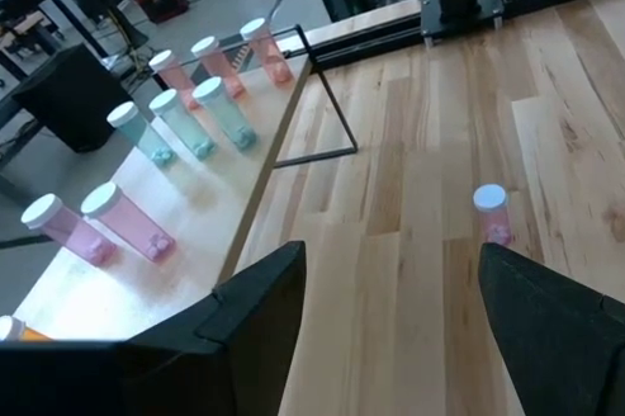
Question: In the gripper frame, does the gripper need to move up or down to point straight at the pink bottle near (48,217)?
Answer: down

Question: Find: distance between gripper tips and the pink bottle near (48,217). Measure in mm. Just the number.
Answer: 303

